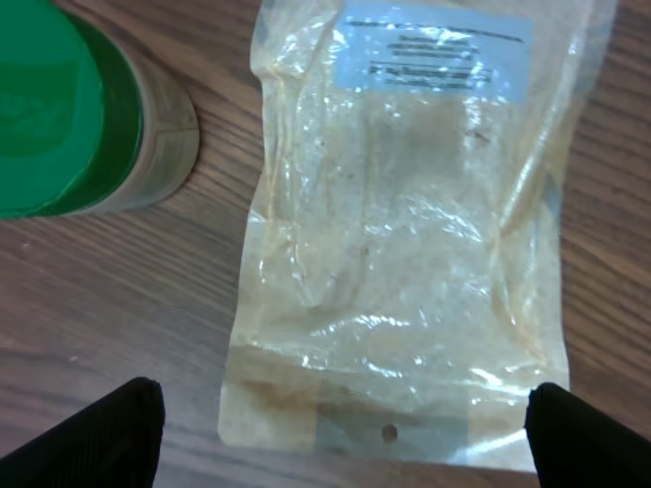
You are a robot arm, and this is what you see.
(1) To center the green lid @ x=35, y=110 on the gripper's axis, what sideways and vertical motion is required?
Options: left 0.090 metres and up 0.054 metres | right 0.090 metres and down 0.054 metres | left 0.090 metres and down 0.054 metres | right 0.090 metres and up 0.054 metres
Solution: left 0.090 metres and up 0.054 metres
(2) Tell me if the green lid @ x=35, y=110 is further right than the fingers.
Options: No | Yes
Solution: No
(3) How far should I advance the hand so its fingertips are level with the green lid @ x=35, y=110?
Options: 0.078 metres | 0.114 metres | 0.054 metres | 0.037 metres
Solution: 0.054 metres
